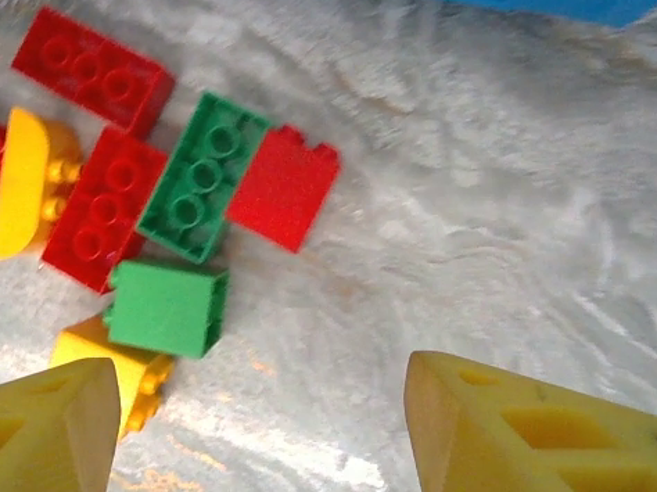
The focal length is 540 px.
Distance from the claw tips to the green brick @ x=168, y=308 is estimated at 12.1 cm.
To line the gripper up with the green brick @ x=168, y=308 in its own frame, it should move 3.5 cm to the left and 6.3 cm down.
